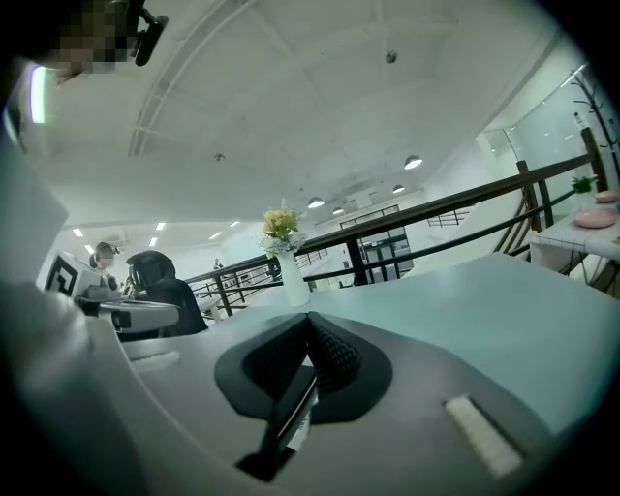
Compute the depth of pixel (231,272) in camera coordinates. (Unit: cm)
Approximately 125.6 cm
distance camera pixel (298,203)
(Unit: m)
Approximately 5.653 m
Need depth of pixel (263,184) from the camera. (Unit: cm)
Approximately 406.5 cm
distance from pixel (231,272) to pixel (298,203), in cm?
Approximately 475.3 cm
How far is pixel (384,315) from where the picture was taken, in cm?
Approximately 34.4 cm
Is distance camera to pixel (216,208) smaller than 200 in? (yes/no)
Yes
